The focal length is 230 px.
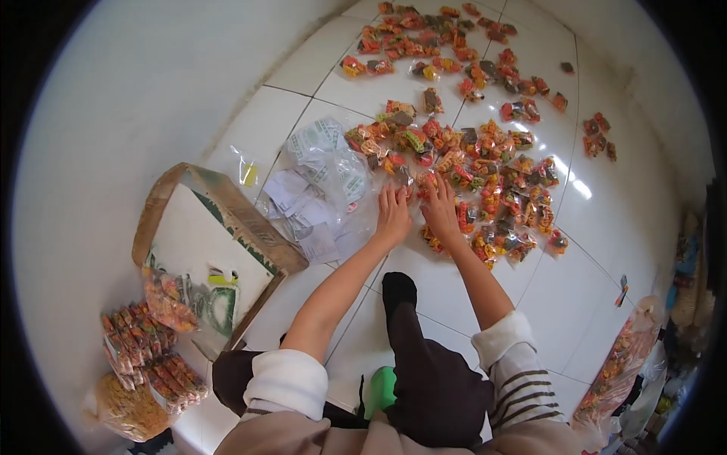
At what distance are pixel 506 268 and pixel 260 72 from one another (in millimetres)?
995

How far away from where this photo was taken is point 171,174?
16.28 inches

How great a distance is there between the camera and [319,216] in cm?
56.1

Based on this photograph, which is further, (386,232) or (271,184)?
(271,184)

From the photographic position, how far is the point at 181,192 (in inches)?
17.39

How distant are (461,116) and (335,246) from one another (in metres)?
0.492

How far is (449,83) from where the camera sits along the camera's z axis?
0.522 m

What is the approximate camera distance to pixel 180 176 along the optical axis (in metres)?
0.439

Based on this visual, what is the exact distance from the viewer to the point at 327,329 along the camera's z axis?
28.3cm

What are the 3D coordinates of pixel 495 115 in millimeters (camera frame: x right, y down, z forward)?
(365, -343, 520)

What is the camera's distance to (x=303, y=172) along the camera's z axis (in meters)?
0.567

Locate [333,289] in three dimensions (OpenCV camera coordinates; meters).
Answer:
(-0.045, 0.072, 0.306)

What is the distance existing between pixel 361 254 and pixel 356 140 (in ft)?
0.979

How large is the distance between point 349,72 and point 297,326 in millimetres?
656

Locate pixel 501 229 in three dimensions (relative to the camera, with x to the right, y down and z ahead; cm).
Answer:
(33.6, -1.7, 51.3)

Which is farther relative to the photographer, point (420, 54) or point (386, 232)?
point (420, 54)

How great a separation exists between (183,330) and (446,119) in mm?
880

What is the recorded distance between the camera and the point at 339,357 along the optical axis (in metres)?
0.582

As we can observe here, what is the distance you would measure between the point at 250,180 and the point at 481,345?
2.218 ft

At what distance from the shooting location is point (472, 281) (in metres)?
0.352
